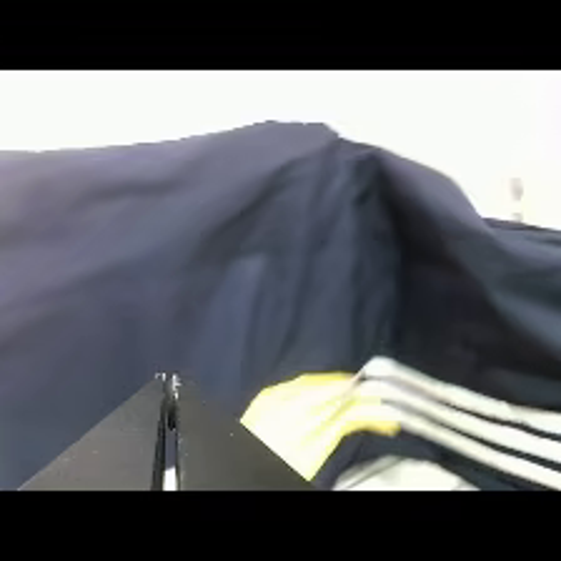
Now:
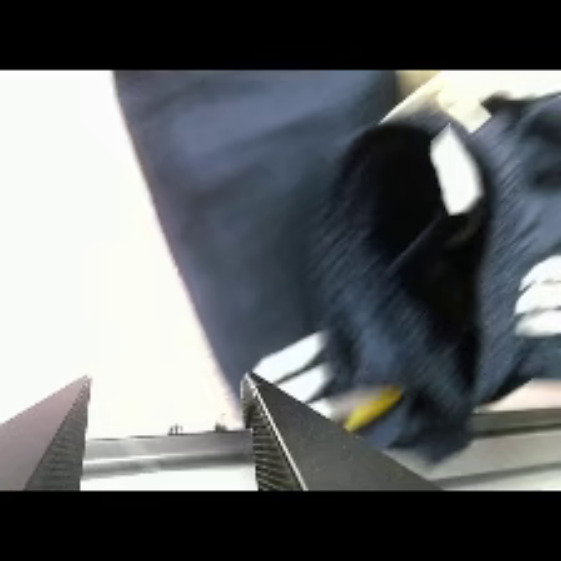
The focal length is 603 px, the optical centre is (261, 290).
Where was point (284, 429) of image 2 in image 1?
on the gripper
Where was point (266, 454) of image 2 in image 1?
on the gripper
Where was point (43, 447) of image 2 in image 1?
on the gripper
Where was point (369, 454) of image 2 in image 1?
on the gripper
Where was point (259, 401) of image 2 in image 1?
on the gripper
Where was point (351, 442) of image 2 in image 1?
on the gripper
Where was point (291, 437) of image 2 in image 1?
on the gripper
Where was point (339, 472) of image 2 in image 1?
on the gripper
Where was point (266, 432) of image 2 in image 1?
on the gripper
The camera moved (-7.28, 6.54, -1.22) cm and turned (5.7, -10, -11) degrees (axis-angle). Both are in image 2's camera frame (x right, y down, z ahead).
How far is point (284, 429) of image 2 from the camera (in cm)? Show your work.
Match in image 1: it moves with the camera, so can't triangulate
Depth by eye ≈ 12.6 cm
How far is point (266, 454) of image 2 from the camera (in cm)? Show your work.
Match in image 1: it moves with the camera, so can't triangulate
Depth by eye ≈ 14.0 cm
